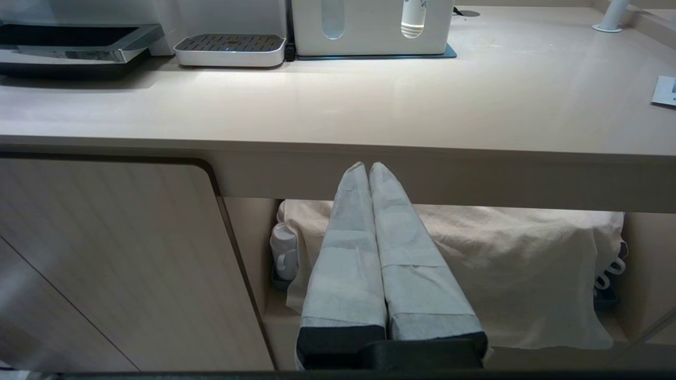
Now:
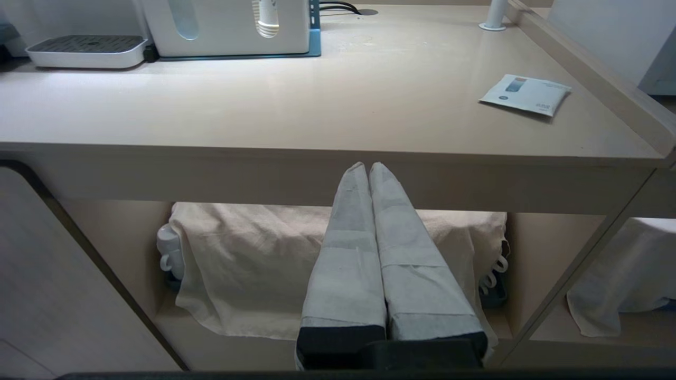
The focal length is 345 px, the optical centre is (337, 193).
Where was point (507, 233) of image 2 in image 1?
[624, 234]
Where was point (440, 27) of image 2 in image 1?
[554, 29]
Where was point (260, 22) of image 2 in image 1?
[402, 22]
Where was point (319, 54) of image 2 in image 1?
[454, 55]
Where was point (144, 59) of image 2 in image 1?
[285, 58]
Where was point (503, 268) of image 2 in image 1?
[619, 270]
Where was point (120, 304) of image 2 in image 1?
[243, 304]
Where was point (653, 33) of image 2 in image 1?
out of view
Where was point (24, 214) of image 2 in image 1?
[189, 212]
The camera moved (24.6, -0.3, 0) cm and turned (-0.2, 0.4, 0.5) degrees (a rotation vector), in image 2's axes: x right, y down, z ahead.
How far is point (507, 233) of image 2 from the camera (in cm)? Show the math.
Match in image 1: (624, 234)
Lens distortion: small
With the camera's turn undone = (624, 234) rotated by (0.2, -0.4, -0.5) degrees = (620, 230)
Shift in x = 620 - 507 = 113 px
Pixels from centre = 620 - 337 = 283 px
Depth = (focal length × move right - pixels from centre × move ahead) / shift = (345 × 24.6 - 283 × 0) / 113 = (8487 - 0) / 113 = 8487 / 113 = 75.1 cm
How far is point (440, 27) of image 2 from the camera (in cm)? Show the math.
Match in image 1: (554, 29)
Lens distortion: small
With the camera's turn undone = (554, 29) rotated by (0.2, -0.4, -0.5) degrees = (550, 26)
Shift in x = 550 - 440 = 110 px
Pixels from centre = 550 - 337 = 213 px
Depth = (focal length × move right - pixels from centre × move ahead) / shift = (345 × 24.6 - 213 × 0) / 110 = (8487 - 0) / 110 = 8487 / 110 = 77.2 cm
